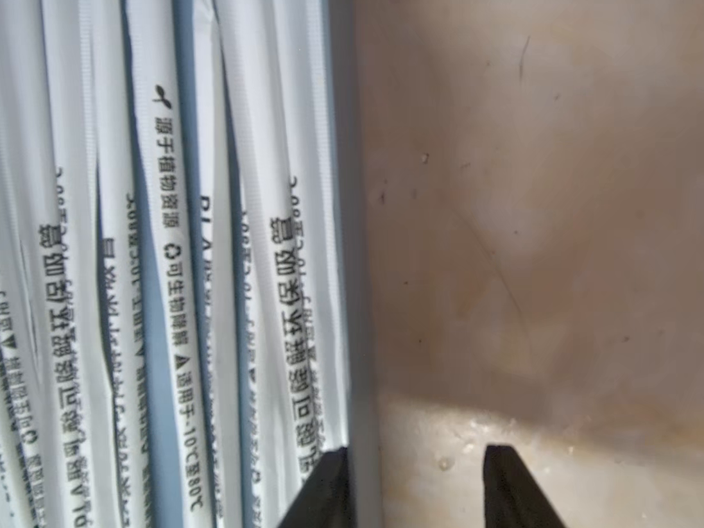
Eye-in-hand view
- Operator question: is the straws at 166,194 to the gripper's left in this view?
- yes
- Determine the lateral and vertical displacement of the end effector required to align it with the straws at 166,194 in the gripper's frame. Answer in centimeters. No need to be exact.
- The gripper should go 7 cm to the left and 5 cm up.
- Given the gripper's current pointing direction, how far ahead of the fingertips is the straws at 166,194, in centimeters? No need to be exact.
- About 5 cm, forward only.
